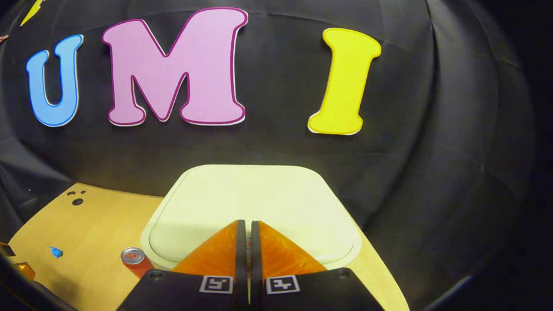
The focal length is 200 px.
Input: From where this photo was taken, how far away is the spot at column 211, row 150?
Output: Roughly 19.4 in.
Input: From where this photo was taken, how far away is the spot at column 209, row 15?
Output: Roughly 12.2 in.
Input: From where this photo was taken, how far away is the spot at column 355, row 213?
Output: Roughly 28.4 in.
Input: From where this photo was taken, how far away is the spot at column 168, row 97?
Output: Roughly 15.5 in.
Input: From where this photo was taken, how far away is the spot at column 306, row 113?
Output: Roughly 18.7 in.
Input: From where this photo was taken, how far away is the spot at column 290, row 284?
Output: Roughly 2.7 in.
